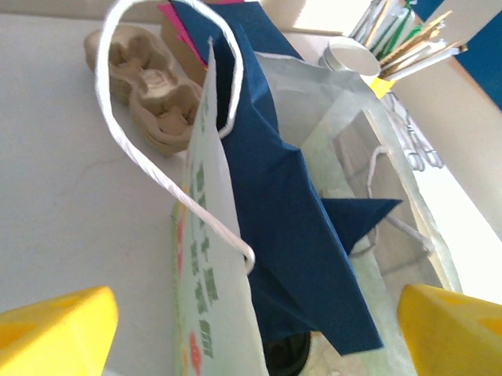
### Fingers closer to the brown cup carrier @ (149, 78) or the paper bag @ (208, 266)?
The paper bag

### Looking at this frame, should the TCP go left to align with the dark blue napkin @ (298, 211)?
Nope

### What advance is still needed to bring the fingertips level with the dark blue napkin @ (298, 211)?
0.067 m

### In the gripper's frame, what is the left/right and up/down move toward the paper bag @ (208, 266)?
Left by 0.026 m, then down by 0.040 m

